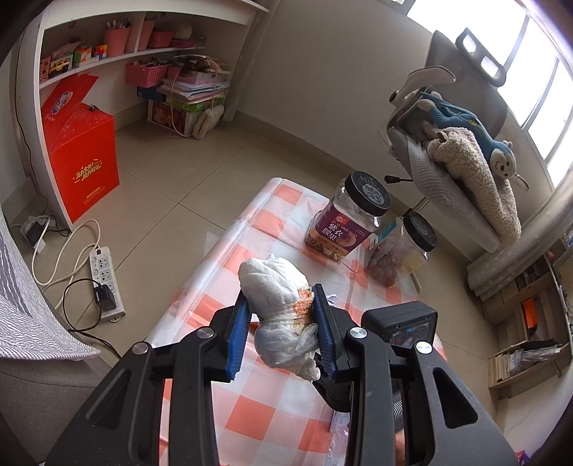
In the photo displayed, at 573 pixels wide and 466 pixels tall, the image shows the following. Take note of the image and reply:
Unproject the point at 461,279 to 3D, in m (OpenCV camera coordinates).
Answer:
(1.303, 0.305, 1.193)

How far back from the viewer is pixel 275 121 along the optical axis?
1.146 metres

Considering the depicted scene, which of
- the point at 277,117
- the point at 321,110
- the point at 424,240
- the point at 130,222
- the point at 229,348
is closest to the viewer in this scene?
the point at 229,348

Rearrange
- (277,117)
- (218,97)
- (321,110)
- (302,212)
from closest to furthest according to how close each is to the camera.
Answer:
1. (302,212)
2. (218,97)
3. (321,110)
4. (277,117)

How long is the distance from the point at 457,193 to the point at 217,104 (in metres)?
1.110

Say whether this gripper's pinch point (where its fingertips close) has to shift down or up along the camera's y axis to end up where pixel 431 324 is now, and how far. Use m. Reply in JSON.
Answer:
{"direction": "down", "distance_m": 0.048}

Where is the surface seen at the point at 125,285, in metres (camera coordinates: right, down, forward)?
(-0.428, 0.132, 0.485)

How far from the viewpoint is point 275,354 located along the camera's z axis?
0.091 m

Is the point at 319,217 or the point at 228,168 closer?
the point at 319,217

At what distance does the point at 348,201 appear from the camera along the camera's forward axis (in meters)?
0.353

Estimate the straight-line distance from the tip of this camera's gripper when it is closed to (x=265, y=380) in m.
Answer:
0.216

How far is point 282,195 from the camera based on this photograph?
20.37 inches

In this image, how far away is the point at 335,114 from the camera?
1.025 m

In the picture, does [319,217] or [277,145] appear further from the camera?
[277,145]

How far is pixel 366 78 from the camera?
32.79 inches

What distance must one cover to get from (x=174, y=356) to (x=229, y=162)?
39.47 inches

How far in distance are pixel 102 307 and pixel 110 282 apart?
93mm

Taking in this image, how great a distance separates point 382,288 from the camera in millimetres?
456

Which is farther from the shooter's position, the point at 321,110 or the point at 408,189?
the point at 408,189

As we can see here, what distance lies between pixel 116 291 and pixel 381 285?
0.656 meters

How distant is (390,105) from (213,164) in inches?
36.83

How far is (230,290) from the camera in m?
0.333

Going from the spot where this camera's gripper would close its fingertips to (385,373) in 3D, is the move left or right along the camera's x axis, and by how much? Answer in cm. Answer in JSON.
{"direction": "right", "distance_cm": 3.1}

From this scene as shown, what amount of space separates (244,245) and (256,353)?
0.622ft

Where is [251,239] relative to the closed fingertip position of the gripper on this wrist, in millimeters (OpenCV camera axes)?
(-57, -31, 277)

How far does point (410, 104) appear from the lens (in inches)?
22.05

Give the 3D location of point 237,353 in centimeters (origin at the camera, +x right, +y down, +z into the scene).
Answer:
(-1.7, 4.3, 7.4)
